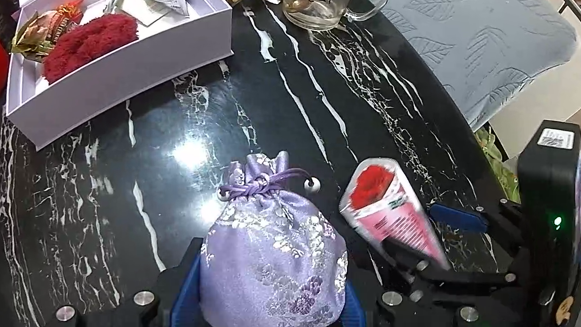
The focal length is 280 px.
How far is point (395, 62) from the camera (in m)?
0.29
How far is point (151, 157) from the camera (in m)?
0.21
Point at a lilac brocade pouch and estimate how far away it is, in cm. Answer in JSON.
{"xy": [272, 264], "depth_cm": 8.8}
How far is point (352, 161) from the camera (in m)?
0.23
